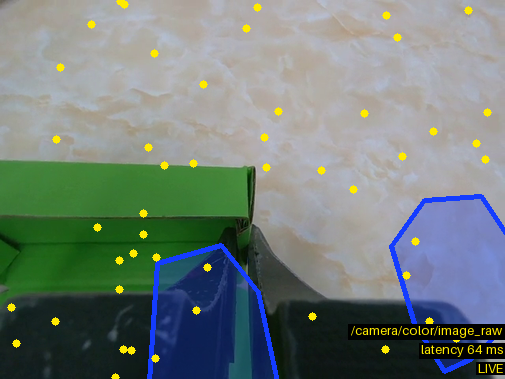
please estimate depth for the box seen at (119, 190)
0.105 m

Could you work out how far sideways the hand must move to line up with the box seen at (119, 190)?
left 0.042 m

